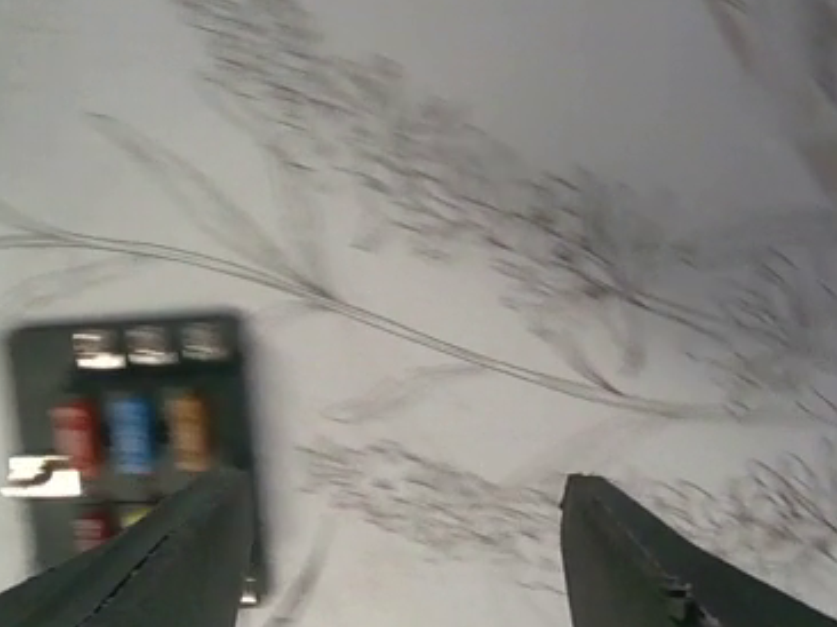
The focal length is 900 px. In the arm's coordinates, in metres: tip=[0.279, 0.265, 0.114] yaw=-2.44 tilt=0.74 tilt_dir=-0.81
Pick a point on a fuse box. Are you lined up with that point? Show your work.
Fuse box: at (126, 431)
Going straight down, the gripper lands at: (421, 398)
Error right in the image ≈ -0.075 m
Error up in the image ≈ -0.005 m
Image right, in the arm's axes = (cos(yaw), sin(yaw)) = (cos(-2.44), sin(-2.44)) = (-0.764, -0.645)
Image up, in the arm's axes = (-sin(yaw), cos(yaw)) = (0.645, -0.764)
Move = error right * image right + error up * image up = -0.075 * (-0.764, -0.645) + (-0.005) * (0.645, -0.764) = (0.054, 0.052) m
Goal = tip + move = (0.279, 0.265) + (0.054, 0.052) = (0.333, 0.317) m
Distance to move = sqrt(0.054^2 + 0.052^2) = 0.075 m
Lined up (within 0.02 m)? 0.075 >= 0.02, so no
